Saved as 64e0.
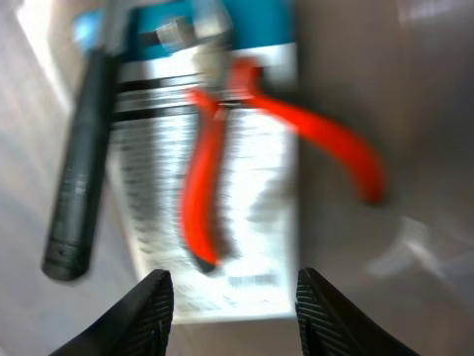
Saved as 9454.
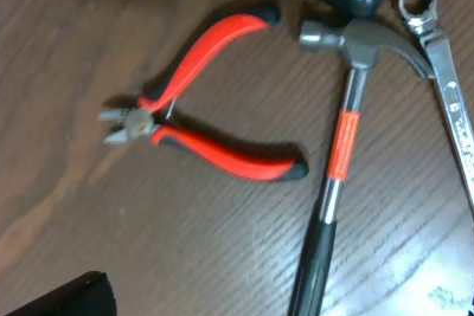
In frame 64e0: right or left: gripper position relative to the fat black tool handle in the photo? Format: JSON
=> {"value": "right"}
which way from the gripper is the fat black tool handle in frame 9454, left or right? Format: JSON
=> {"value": "right"}
